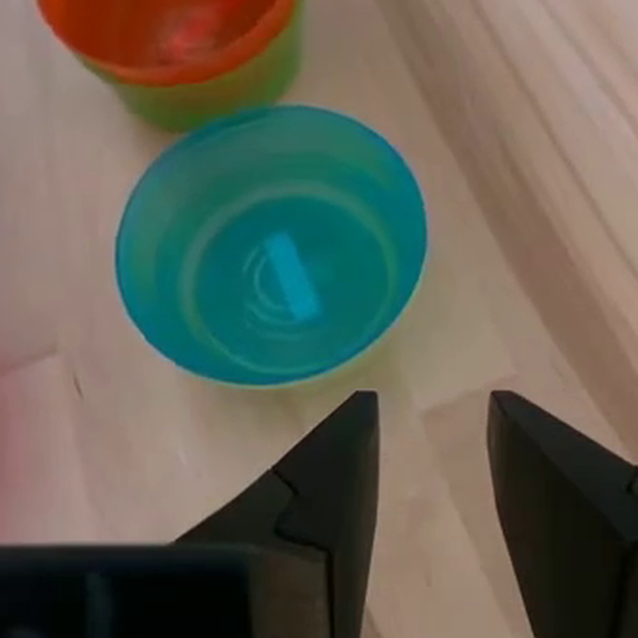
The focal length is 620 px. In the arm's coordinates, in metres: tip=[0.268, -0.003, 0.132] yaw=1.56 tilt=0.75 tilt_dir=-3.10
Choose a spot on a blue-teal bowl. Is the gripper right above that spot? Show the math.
Blue-teal bowl: at (271, 248)
Spot straight below the gripper: (431, 495)
Error right in the image ≈ -0.069 m
Error up in the image ≈ 0.107 m
Image right, in the arm's axes = (cos(yaw), sin(yaw)) = (cos(1.56), sin(1.56)) = (0.011, 1.000)
Image up, in the arm's axes = (-sin(yaw), cos(yaw)) = (-1.000, 0.011)
Move = error right · image right + error up · image up = -0.069 · (0.011, 1.000) + 0.107 · (-1.000, 0.011) = (-0.108, -0.068) m
New position = tip + move = (0.268, -0.003) + (-0.108, -0.068) = (0.160, -0.071) m
Length of the move = √((-0.108)² + (-0.068)²) = 0.128 m
Lined up (within 0.02 m)? 0.128 ≥ 0.02, so no
